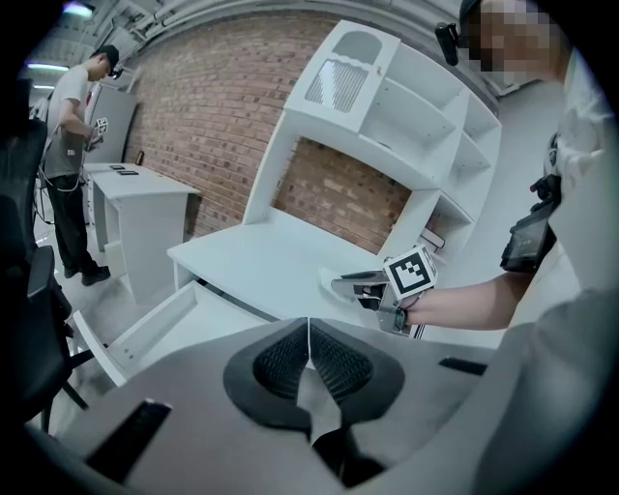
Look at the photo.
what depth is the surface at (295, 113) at about 453 mm
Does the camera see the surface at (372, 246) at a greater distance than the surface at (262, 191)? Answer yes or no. yes
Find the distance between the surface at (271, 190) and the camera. about 728 mm
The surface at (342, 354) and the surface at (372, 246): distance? about 903 mm
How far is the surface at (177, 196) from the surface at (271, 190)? about 634 mm
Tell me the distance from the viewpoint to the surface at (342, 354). about 67 mm
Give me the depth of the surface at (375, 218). about 825 mm
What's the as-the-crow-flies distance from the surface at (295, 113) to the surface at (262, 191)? about 363 mm
